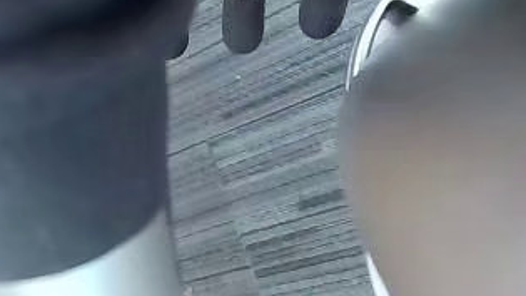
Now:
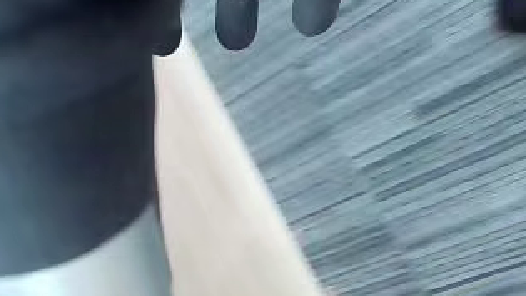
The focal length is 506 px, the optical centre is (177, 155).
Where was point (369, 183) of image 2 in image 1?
[253, 259]
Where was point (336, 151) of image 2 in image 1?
[230, 225]
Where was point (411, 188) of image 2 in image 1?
[286, 271]
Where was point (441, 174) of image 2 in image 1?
[311, 264]
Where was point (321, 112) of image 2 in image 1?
[222, 188]
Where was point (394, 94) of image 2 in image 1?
[284, 186]
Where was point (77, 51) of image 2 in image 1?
on the gripper
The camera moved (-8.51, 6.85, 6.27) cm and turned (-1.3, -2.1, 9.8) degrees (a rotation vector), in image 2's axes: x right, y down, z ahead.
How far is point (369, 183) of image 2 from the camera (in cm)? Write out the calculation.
Match in image 1: (253, 259)
Lens distortion: small
With the camera's turn undone = (253, 259) rotated by (1.3, 2.1, -9.8) degrees = (287, 232)
Shift in x = 287 - 369 = -82 px
Pixels from centre = 287 - 177 = 110 px
Depth = (focal length · move right - pixels from centre · move ahead) / shift = (506 · (-8.51) - 110 · 6.27) / (-82) = (-4306.06 - 689.7) / (-82) = -4995.76 / (-82) = 60.9 cm
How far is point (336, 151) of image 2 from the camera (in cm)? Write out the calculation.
Match in image 1: (230, 225)
Lens distortion: small
With the camera's turn undone = (230, 225) rotated by (1.3, 2.1, -9.8) degrees = (259, 202)
Shift in x = 259 - 336 = -77 px
Pixels from centre = 259 - 177 = 82 px
Depth = (focal length · move right - pixels from centre · move ahead) / shift = (506 · (-8.51) - 82 · 6.27) / (-77) = (-4306.06 - 514.14) / (-77) = -4820.2 / (-77) = 62.6 cm
